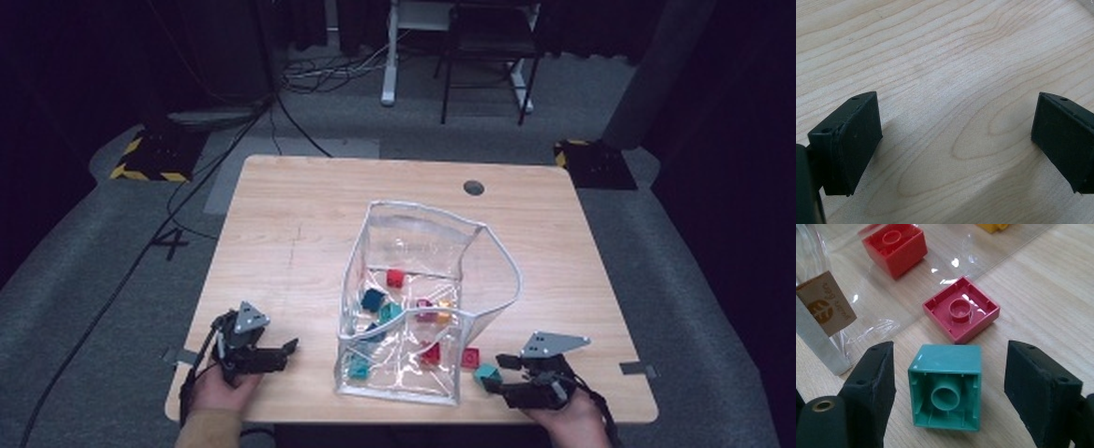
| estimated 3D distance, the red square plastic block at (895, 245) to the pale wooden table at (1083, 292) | 118 mm |
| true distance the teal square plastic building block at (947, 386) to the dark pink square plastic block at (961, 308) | 53 mm |
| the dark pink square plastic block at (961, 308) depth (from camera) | 141 mm |
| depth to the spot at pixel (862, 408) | 66 mm |
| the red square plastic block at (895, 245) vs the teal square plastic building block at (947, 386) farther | the red square plastic block |
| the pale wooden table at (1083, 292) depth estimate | 147 mm |
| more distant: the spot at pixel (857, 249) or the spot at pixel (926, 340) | the spot at pixel (857, 249) |
